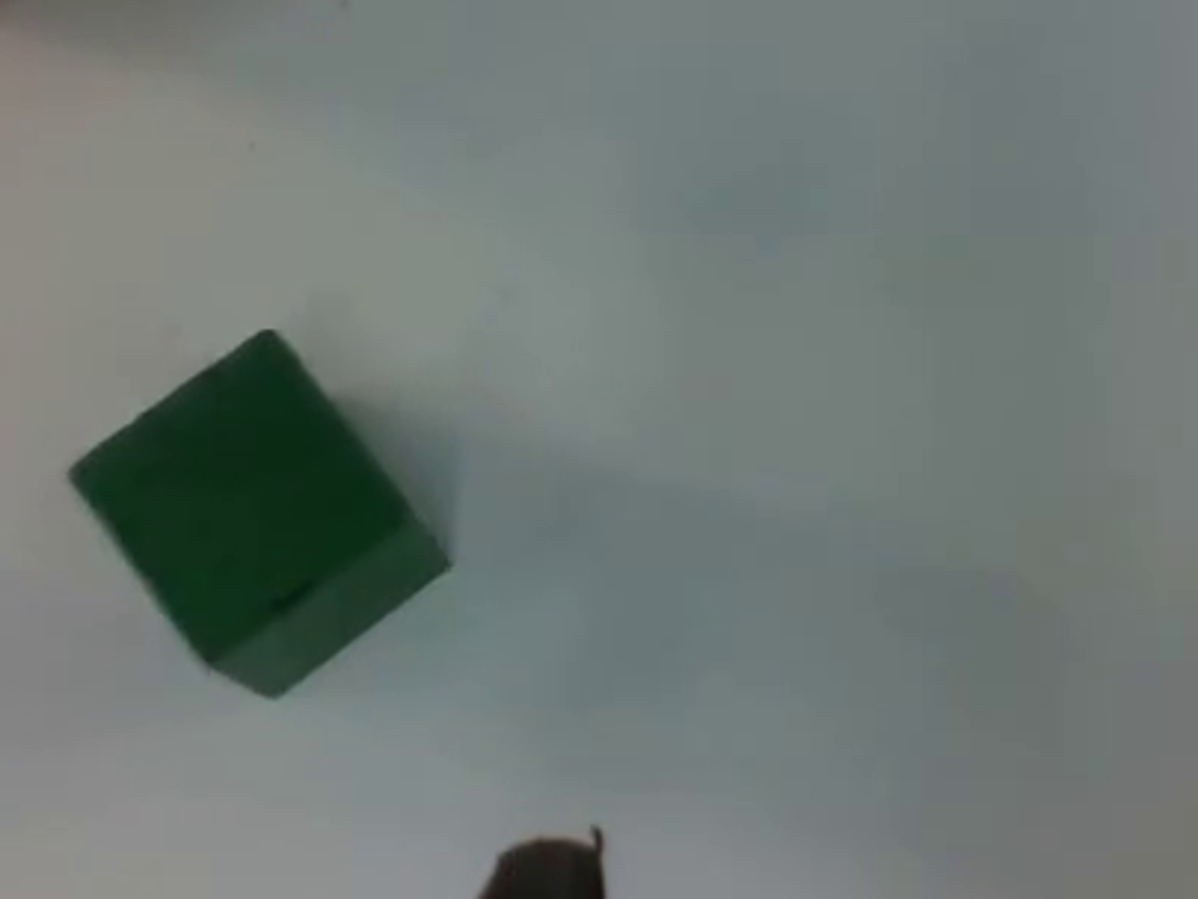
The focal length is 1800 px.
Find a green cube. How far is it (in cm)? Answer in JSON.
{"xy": [274, 541], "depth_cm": 34.1}
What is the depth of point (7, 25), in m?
0.428
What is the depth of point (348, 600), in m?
0.359
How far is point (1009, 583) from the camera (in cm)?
38.6
